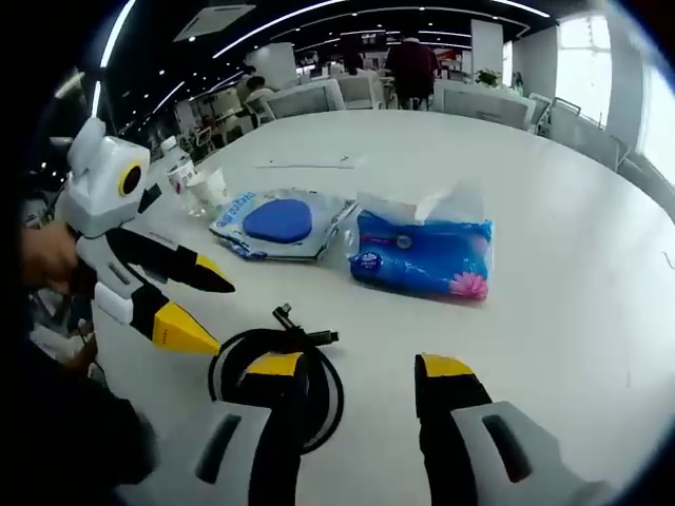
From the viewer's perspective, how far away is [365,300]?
0.21 meters

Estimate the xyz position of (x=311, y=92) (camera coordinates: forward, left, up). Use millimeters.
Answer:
(870, 215, 819)

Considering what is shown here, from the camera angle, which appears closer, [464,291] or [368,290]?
[464,291]

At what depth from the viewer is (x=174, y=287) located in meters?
0.25

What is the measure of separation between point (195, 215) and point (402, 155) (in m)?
0.46

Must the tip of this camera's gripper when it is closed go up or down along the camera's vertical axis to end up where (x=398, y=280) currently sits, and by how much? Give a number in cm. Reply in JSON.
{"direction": "up", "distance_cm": 3.4}

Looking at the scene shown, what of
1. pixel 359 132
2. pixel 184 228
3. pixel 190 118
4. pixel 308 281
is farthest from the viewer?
pixel 190 118

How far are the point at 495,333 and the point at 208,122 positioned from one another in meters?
5.12

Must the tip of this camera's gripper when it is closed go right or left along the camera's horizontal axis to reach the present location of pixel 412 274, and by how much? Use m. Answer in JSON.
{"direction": "right", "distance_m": 0.041}

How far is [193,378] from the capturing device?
0.531 ft

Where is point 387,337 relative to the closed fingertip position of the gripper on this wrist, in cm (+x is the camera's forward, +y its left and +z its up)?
(5.5, -1.7, -1.4)

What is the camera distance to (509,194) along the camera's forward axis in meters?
0.30

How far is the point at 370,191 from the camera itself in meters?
0.34

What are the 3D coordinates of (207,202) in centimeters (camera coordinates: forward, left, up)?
(32.4, 26.1, 9.7)

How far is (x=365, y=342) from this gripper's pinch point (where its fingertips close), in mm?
57

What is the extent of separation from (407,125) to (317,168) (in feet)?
1.20

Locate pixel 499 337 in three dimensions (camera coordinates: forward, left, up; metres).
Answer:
(0.163, -0.131, -0.073)

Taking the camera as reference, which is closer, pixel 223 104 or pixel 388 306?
pixel 388 306

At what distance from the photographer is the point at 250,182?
1.413 feet

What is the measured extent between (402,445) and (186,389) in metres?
0.21

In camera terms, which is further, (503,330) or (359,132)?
(359,132)

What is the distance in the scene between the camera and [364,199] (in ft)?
0.66

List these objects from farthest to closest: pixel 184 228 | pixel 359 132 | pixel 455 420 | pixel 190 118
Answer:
pixel 190 118 > pixel 359 132 > pixel 184 228 > pixel 455 420

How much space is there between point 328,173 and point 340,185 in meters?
0.06

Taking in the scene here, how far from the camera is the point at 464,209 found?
181mm

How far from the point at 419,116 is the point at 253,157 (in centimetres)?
59.7

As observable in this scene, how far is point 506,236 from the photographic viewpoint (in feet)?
0.79
